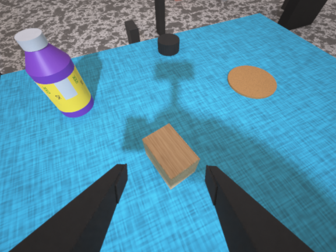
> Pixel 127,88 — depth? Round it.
32cm from the camera.
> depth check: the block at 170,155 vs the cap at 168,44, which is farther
The cap.
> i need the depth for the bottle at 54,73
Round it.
The depth is 21cm.
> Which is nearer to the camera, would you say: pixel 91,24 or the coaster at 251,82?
The coaster at 251,82 is closer to the camera.
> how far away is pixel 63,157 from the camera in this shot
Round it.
It's 24cm away.
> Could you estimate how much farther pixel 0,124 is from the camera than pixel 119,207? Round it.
The gap is 7cm.
